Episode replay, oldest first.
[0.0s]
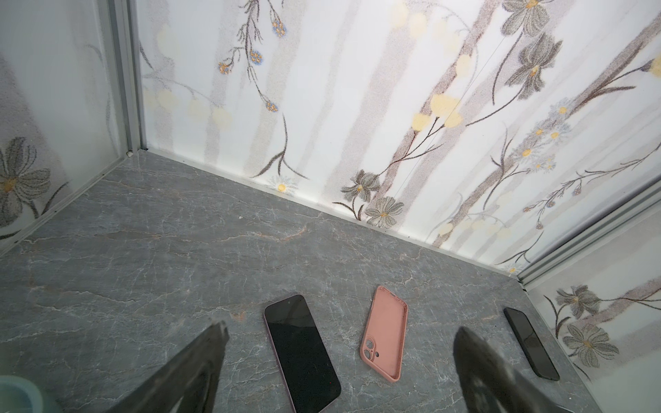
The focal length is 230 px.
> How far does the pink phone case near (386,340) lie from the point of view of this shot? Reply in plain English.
Maybe 415 millimeters.
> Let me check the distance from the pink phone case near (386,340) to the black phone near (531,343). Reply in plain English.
The distance is about 427 millimeters.
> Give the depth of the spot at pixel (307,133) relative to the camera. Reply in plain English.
That's 513 millimeters.
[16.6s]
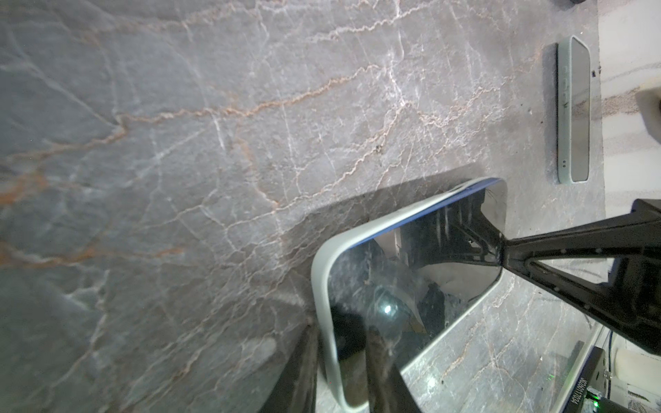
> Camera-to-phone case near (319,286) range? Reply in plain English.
Close to 88 millimeters.
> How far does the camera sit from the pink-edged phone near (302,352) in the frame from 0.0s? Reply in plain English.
Its depth is about 337 millimeters.
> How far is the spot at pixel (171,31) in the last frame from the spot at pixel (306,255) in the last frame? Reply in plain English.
Roughly 85 millimeters in a straight line.
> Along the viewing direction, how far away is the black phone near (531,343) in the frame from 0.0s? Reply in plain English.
Estimated at 568 millimeters.
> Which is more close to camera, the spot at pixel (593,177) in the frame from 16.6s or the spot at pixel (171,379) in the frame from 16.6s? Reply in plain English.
The spot at pixel (171,379) in the frame from 16.6s is nearer.
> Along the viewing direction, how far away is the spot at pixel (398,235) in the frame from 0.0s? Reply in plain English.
Estimated at 684 millimeters.
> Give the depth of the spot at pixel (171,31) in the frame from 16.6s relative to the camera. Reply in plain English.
72 millimeters or so.
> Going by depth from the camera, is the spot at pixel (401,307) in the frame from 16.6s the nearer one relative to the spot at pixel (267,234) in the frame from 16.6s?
no
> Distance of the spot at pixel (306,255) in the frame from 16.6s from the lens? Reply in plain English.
It's roughly 97 millimeters from the lens.
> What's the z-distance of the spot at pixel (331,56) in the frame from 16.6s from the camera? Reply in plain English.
Its depth is about 103 millimeters.
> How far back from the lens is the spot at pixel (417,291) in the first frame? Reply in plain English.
Depth: 535 millimeters.
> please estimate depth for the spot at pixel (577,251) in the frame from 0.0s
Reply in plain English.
Roughly 714 millimeters.
